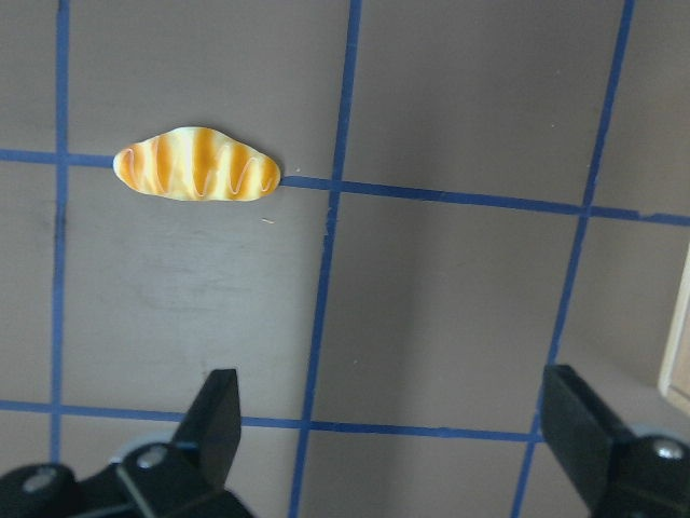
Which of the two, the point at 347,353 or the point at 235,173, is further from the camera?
the point at 347,353

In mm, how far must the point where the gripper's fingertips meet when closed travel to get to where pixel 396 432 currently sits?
381

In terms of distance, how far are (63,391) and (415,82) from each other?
43.4cm

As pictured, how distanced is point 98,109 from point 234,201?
0.135 meters

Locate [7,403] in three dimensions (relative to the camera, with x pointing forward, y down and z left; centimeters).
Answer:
(47.6, 13.8, 32.9)

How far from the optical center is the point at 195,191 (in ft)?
1.366

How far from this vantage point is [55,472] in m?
0.095

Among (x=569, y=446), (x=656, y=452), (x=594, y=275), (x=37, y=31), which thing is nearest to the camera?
(x=656, y=452)

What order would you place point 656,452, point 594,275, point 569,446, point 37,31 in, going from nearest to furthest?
point 656,452, point 569,446, point 37,31, point 594,275

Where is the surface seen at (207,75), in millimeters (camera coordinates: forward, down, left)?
(426, -154, 124)

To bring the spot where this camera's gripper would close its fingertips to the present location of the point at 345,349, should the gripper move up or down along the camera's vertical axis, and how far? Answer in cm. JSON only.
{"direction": "down", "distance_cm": 5.0}

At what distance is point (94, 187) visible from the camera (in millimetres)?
439

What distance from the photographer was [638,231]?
484 millimetres

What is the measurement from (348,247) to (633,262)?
0.278m

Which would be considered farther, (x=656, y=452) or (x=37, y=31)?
(x=37, y=31)

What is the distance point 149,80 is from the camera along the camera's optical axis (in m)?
0.424

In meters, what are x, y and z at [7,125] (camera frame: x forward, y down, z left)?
(0.424, -0.111, 0.293)

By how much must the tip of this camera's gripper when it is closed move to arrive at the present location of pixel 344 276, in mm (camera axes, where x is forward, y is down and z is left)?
(314, -20, 20)

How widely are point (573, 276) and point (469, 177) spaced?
0.144 m

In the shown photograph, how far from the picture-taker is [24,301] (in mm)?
457

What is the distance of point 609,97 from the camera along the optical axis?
17.87 inches

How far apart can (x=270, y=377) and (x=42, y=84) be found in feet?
1.061

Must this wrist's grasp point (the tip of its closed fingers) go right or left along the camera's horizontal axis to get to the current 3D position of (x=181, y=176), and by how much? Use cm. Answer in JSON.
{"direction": "left", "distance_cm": 15.1}

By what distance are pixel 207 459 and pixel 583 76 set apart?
45.9 centimetres

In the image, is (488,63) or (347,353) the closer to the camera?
(488,63)

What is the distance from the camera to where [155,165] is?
16.04 inches

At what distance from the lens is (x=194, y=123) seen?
1.424 ft
